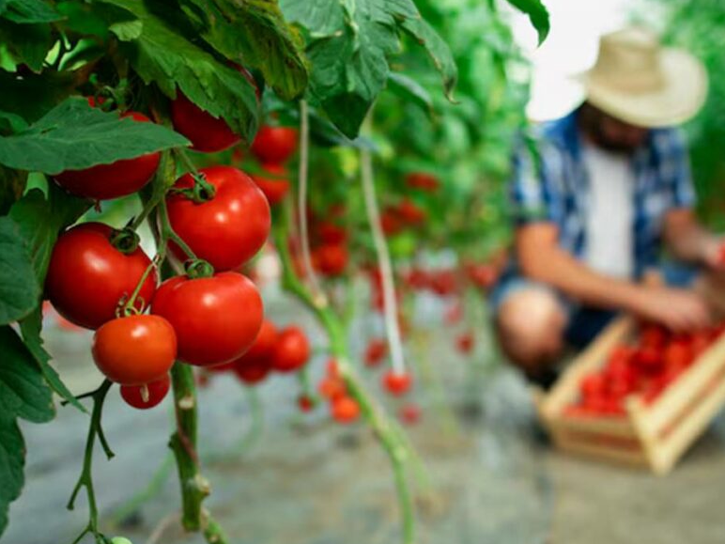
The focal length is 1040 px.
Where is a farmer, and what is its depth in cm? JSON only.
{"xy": [612, 210], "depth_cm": 241.7}
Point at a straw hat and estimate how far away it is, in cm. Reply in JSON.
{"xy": [645, 80], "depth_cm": 228.1}
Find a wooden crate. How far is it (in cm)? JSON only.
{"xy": [670, 408], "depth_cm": 187.4}
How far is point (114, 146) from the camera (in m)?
0.79
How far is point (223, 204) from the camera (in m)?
0.86
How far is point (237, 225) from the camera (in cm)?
85.6
